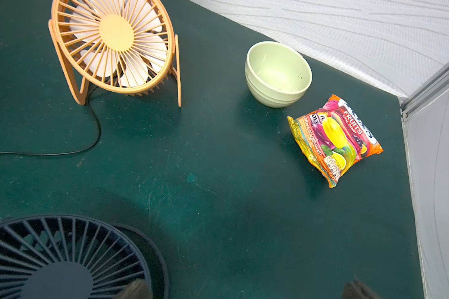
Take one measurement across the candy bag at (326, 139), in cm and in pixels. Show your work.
Actual size ≈ 12.0 cm
Endpoints: (305, 156), (358, 117)
Size in the image = sqrt((358 - 305)^2 + (156 - 117)^2) = 66 px
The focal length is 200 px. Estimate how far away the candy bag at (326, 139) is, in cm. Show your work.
Depth = focal length * actual size / size in the image = 200 * 12.0 / 66 = 36.4 cm
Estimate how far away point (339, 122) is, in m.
0.35
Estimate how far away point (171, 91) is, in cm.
35.9
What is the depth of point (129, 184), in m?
0.28
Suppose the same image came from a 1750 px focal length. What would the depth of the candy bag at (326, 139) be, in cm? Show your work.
Depth = focal length * actual size / size in the image = 1750 * 12.0 / 66 = 318.2 cm
